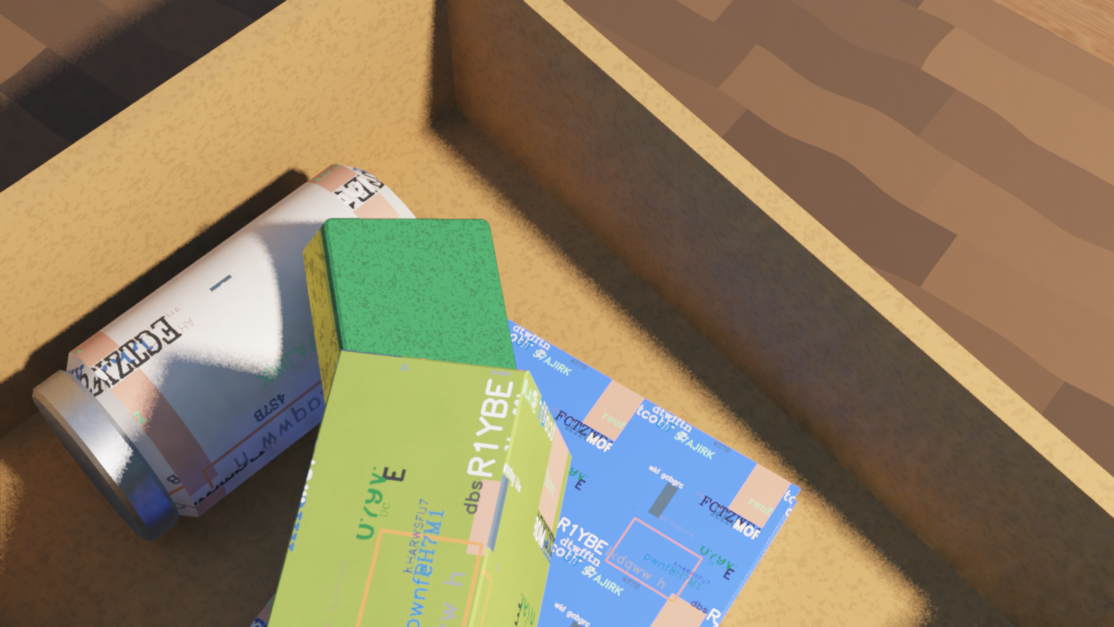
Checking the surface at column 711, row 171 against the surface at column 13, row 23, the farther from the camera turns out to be the surface at column 13, row 23.
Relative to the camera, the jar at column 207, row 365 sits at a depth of 620 mm.
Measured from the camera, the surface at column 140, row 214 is 652 mm away.
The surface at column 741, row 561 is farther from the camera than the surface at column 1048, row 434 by 90 mm.
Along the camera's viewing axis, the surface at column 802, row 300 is 617 mm out.
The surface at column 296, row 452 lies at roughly 684 mm from the camera.
